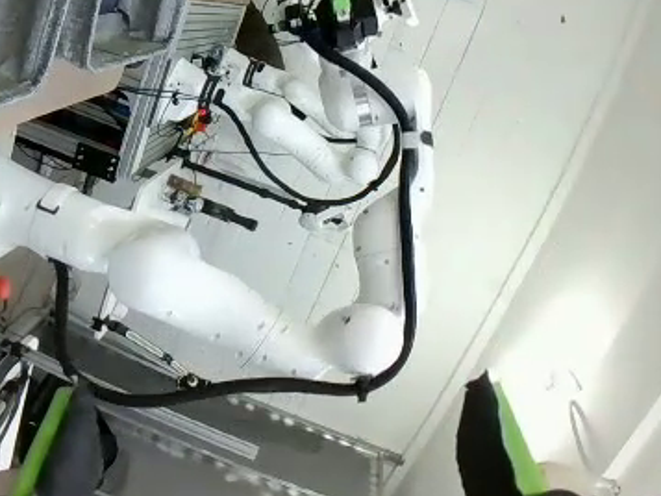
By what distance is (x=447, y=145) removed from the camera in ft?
12.047

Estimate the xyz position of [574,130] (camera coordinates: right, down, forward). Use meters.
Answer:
(1.392, -0.644, 3.590)

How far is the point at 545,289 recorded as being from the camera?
3.447 meters

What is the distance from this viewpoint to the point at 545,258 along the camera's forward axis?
3.631 meters

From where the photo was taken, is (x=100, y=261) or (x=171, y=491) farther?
(x=171, y=491)

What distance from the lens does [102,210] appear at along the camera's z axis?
0.948 meters

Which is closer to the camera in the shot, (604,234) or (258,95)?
(258,95)

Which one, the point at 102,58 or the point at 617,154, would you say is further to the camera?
the point at 617,154

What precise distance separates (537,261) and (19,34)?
347.2 cm

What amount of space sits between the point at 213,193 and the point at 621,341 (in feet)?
6.535

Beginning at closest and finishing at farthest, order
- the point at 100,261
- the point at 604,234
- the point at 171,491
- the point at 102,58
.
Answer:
the point at 102,58 < the point at 100,261 < the point at 604,234 < the point at 171,491

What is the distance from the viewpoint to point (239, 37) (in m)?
3.137

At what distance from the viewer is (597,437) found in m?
2.408

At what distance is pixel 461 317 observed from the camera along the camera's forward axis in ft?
13.142

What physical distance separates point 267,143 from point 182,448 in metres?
2.417

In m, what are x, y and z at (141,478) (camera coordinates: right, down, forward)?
(-1.033, 1.312, 3.527)

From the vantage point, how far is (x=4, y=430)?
1.238m

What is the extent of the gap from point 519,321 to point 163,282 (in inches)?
119.94

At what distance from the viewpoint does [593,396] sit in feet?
8.367

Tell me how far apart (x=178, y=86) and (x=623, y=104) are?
242.4cm

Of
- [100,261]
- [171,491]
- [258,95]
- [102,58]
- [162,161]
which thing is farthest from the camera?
[171,491]

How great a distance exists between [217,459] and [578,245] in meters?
2.411

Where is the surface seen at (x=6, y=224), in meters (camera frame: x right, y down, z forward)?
(-0.476, -0.032, 0.910)
